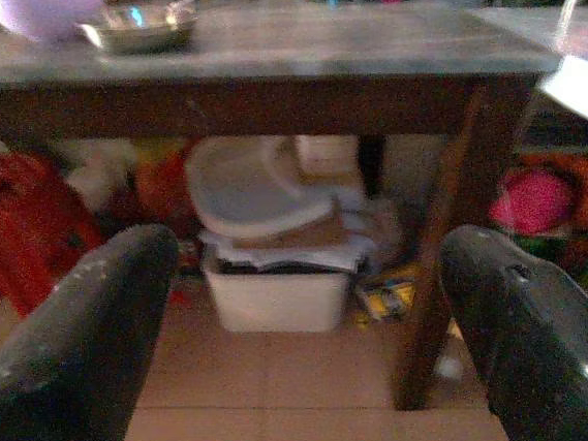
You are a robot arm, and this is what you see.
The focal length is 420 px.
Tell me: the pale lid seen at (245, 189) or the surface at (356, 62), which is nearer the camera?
the surface at (356, 62)

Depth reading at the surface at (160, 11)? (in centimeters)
50.6 centimeters

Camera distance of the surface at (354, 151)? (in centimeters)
99.1 centimeters

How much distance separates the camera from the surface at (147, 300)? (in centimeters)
8.2 centimeters

